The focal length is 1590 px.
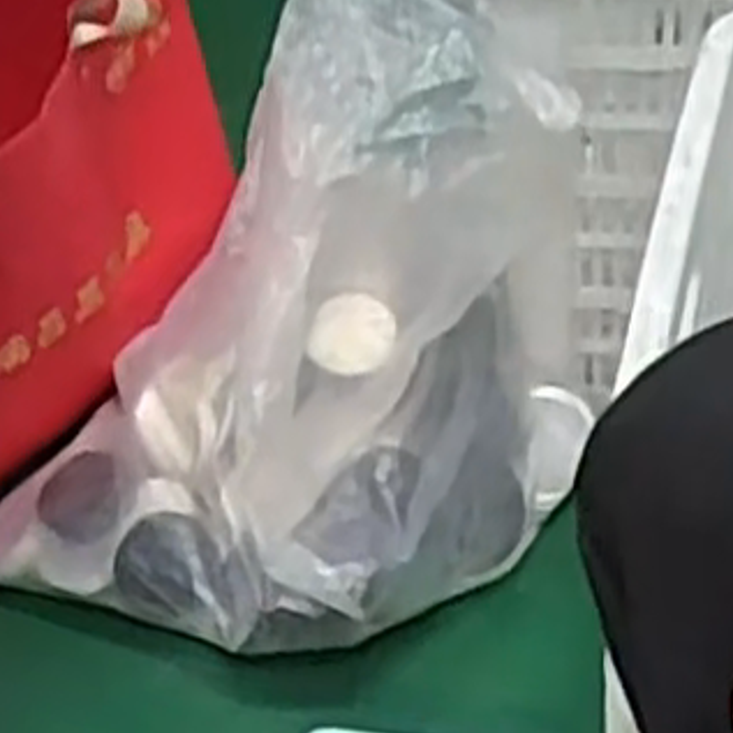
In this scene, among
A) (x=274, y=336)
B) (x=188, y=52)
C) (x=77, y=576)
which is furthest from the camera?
(x=188, y=52)

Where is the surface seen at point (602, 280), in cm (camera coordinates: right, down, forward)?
(15.3, -5.5, 103.9)

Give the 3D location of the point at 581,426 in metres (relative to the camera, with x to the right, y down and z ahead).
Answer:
(0.144, 0.041, 1.067)

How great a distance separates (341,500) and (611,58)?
30.1 cm

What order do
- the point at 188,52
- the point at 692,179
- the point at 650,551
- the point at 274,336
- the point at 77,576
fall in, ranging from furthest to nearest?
the point at 188,52 > the point at 77,576 > the point at 274,336 > the point at 692,179 > the point at 650,551

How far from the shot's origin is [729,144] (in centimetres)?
85.7

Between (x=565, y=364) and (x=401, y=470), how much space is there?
7.67 inches

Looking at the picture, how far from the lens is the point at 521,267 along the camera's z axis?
0.999 metres

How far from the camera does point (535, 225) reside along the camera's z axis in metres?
0.977

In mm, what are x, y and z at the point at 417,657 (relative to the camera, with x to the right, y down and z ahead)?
(31, 176, 951)

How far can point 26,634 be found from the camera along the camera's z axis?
38.23 inches

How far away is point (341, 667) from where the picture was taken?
0.940 m

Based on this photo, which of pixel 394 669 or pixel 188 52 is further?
pixel 188 52

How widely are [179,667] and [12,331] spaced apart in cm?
22.7

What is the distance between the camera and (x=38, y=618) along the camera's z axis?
97.6 cm

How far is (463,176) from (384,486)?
18.4cm

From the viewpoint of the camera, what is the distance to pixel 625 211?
39.17 inches

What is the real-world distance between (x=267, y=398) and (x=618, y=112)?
0.859ft

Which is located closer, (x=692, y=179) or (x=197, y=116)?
(x=692, y=179)

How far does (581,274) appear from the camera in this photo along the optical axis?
1.027m

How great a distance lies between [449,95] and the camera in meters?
0.886

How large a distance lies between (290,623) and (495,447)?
17.6 centimetres

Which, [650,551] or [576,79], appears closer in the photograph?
[650,551]
